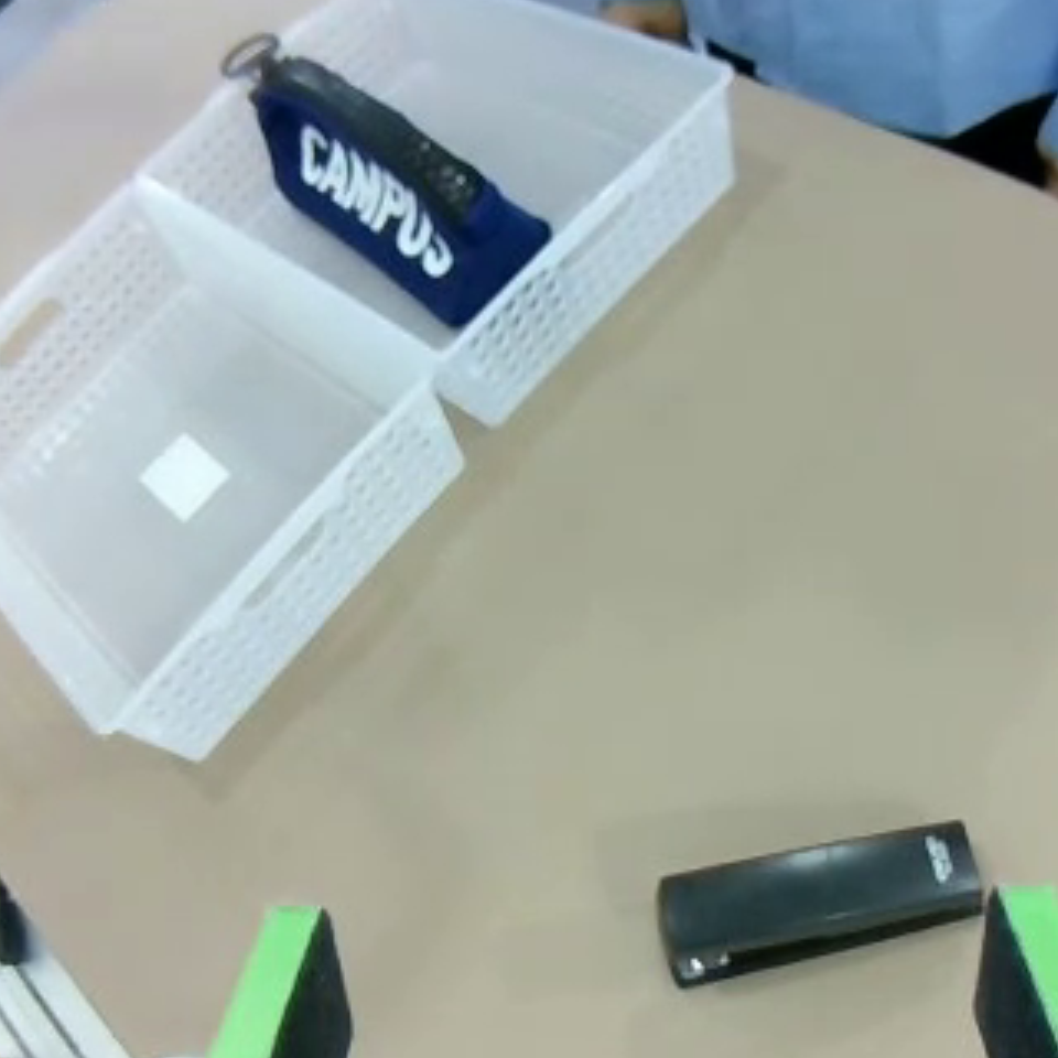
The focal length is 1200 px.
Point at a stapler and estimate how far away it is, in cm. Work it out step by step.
Pixel: (821, 904)
Endpoints: (659, 936), (978, 865)
Apparent span = √((978 − 659)² + (936 − 865)²) = 327 px
True span ≈ 11.5 cm
Depth = focal length × true span / apparent span = 1200 × 11.5 / 327 = 42.2 cm
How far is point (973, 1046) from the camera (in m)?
0.405
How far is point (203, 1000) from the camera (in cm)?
48.1
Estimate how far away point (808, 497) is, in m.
0.522
